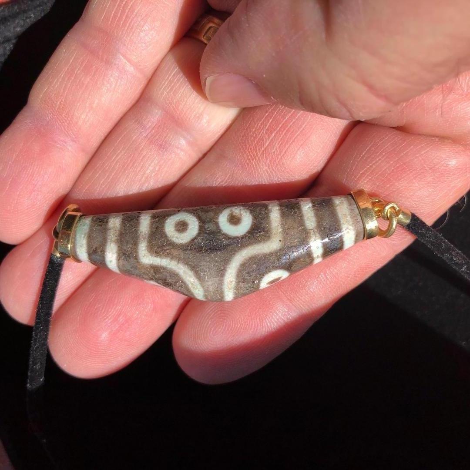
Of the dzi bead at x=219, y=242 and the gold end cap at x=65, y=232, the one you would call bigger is the dzi bead.
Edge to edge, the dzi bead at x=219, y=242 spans 19 millimetres.
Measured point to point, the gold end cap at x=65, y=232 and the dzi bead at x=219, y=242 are 34 millimetres apart.
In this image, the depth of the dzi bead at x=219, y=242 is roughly 130 millimetres.
